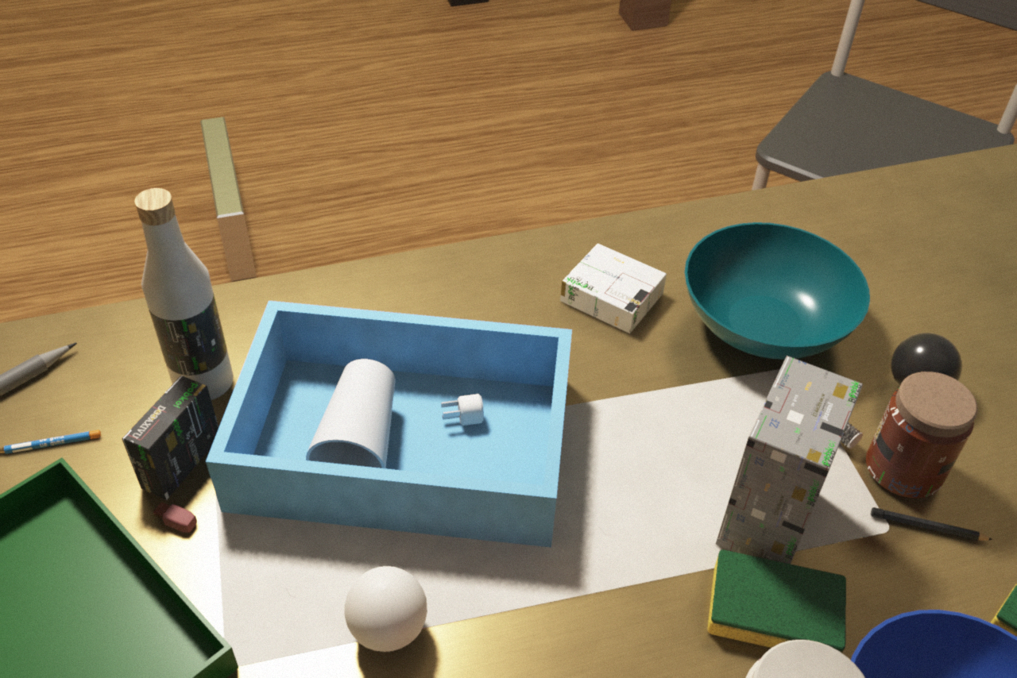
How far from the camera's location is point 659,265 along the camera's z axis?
1.186 metres

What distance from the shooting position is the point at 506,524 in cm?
90.0

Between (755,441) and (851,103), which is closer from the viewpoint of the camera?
(755,441)

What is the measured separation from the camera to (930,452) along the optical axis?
0.912 m

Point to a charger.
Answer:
(465,410)

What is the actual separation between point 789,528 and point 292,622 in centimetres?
42.1

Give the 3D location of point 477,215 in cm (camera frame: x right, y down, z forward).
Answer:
(-8.0, -32.3, 270.0)

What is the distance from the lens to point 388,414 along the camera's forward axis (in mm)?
956

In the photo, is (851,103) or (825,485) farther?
(851,103)

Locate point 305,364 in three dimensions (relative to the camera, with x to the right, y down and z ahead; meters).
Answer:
(-0.208, 0.026, 1.060)

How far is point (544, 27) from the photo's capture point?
3386 mm

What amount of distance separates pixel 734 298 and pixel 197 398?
1.902ft

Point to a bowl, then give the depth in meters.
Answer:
(775, 290), 1.153 meters

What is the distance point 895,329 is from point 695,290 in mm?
225

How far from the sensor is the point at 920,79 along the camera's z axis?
322.3 cm

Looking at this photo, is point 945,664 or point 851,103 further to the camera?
point 851,103

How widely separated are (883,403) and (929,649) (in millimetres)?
289

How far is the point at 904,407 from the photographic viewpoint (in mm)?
909

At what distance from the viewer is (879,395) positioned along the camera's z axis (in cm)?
105.5
